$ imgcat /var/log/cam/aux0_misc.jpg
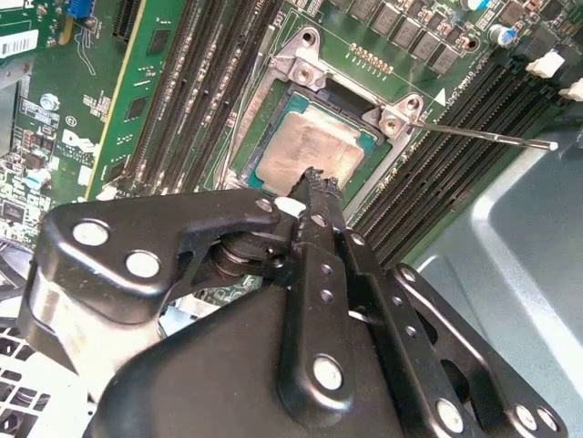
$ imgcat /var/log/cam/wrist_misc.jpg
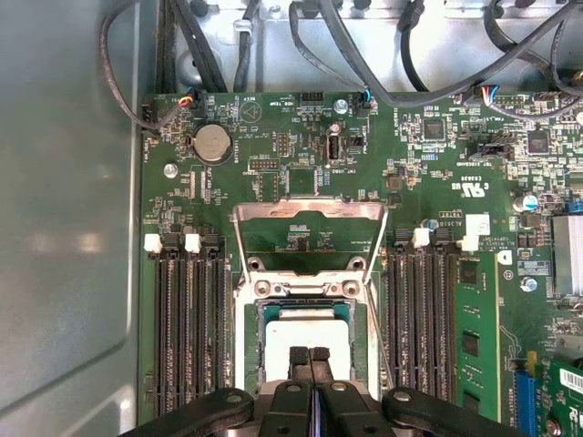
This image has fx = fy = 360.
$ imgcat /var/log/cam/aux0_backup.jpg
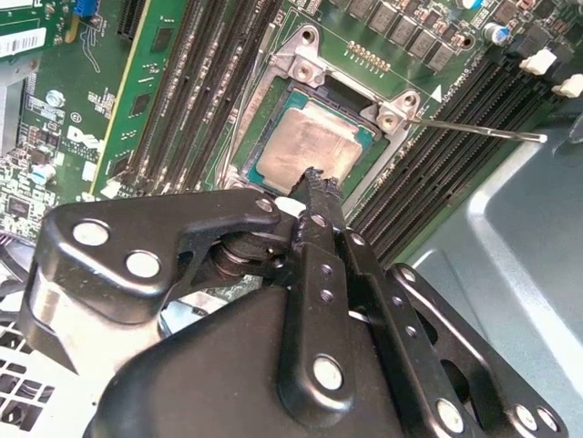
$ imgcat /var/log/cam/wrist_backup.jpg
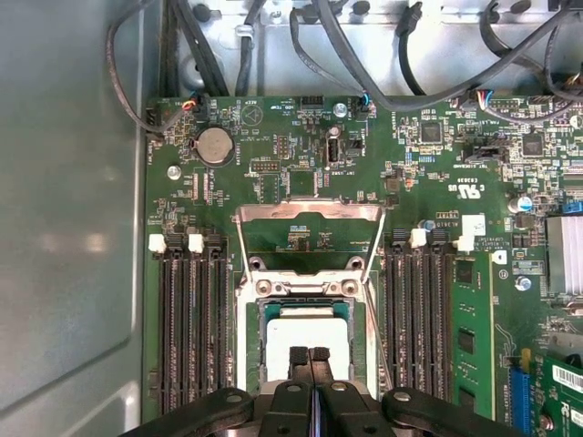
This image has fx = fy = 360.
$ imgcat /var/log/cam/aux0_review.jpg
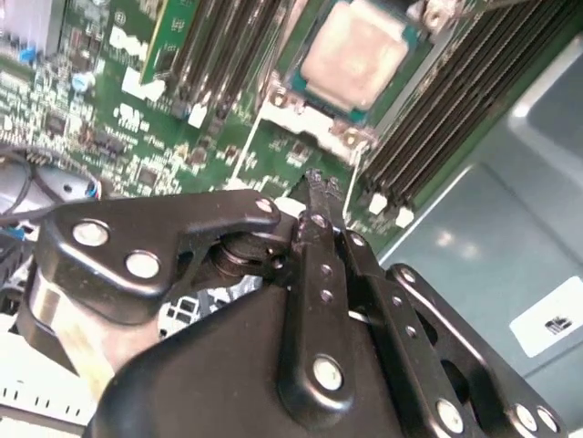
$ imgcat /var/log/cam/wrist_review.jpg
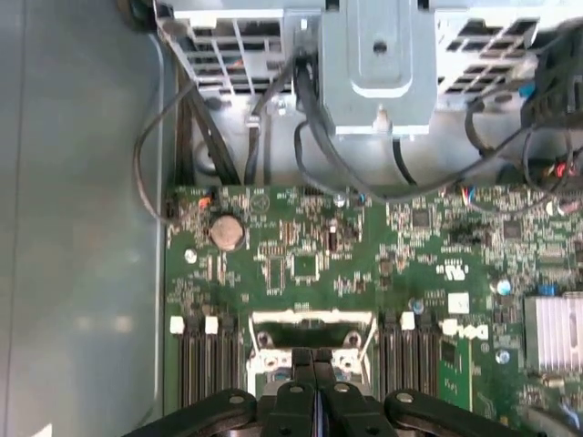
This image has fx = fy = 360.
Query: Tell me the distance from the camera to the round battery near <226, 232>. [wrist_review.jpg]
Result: about 22.4 centimeters
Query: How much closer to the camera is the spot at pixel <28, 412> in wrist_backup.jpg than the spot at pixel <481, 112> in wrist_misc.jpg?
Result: 8.5 centimeters
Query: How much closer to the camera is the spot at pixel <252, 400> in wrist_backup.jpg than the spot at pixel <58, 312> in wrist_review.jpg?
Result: 2.4 centimeters
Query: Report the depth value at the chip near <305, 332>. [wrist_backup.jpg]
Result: about 19.0 centimeters
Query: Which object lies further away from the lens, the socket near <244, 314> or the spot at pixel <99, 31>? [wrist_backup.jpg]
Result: the socket near <244, 314>
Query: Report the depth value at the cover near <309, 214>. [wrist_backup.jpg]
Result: about 20.0 centimeters
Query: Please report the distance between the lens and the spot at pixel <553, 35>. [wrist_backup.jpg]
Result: about 19.8 centimeters
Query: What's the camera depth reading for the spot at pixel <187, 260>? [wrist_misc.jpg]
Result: about 19.3 centimeters
